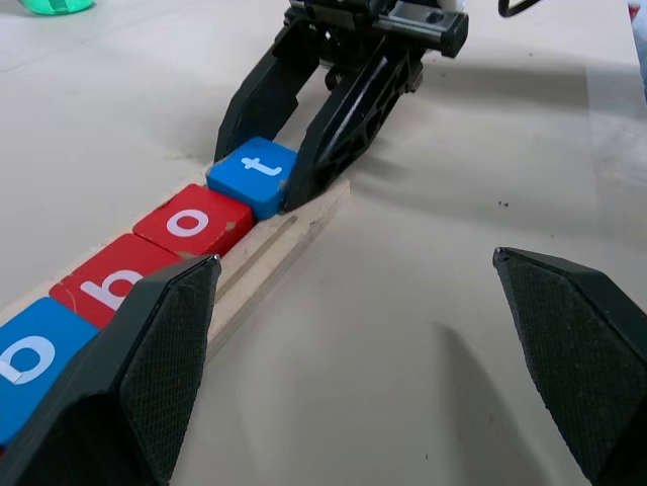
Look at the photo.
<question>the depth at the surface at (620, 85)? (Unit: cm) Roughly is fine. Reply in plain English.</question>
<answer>The surface at (620, 85) sits 28 centimetres from the camera.</answer>
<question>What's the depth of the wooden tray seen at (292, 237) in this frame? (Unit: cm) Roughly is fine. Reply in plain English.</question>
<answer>The distance between the lens and the wooden tray seen at (292, 237) is 15 centimetres.</answer>
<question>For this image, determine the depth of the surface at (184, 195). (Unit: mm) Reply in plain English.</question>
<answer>The surface at (184, 195) lies at roughly 148 millimetres from the camera.</answer>
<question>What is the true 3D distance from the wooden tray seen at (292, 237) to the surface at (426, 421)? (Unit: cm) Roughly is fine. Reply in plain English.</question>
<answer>The wooden tray seen at (292, 237) and the surface at (426, 421) are 8 centimetres apart.</answer>
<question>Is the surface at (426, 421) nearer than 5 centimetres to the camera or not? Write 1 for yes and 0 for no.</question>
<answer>0</answer>
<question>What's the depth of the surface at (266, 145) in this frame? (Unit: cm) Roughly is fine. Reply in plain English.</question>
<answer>Along the camera's viewing axis, the surface at (266, 145) is 17 centimetres out.</answer>
